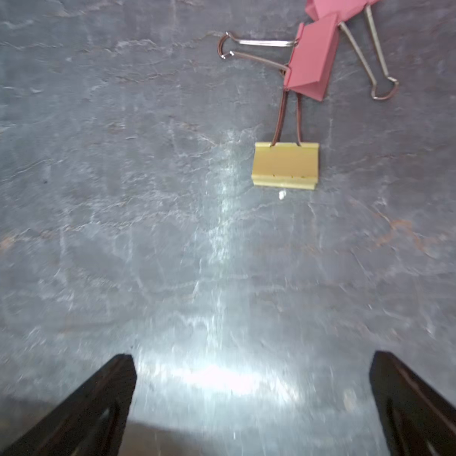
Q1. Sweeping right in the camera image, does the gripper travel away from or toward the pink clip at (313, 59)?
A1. Toward.

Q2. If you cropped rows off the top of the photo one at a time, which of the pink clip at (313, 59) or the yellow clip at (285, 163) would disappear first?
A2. The pink clip.

